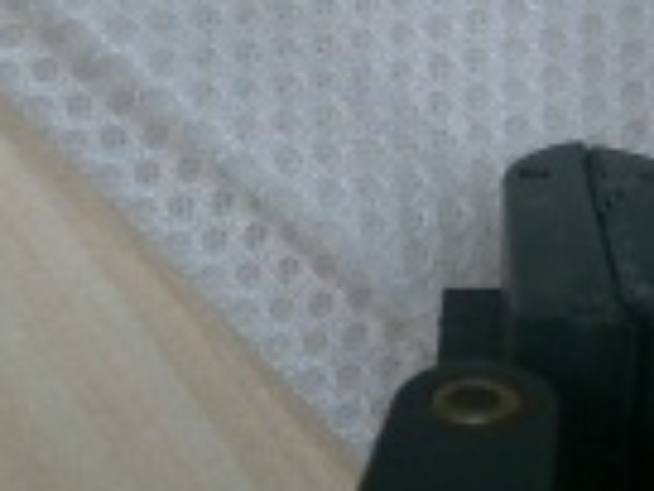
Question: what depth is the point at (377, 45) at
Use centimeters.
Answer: Depth: 10 cm.

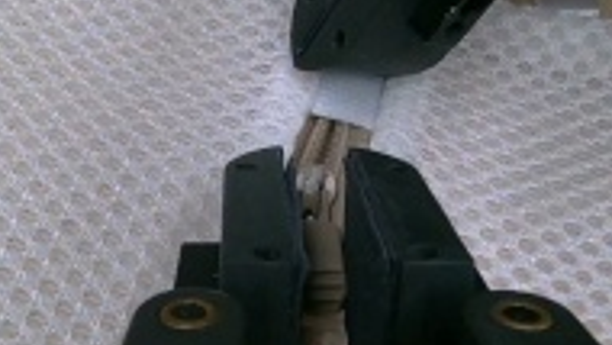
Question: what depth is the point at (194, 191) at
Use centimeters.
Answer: Depth: 12 cm.

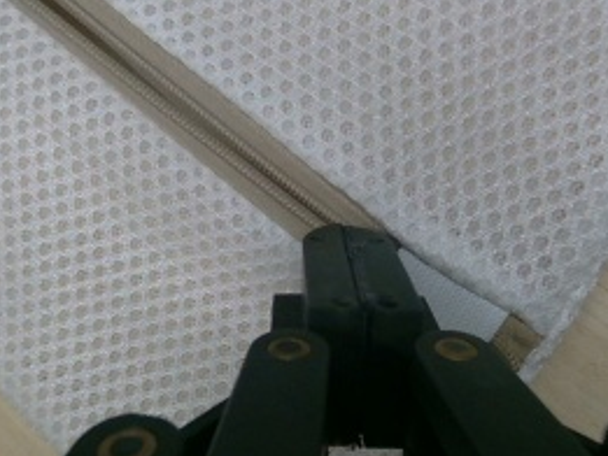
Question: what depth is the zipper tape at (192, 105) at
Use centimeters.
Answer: Depth: 12 cm.

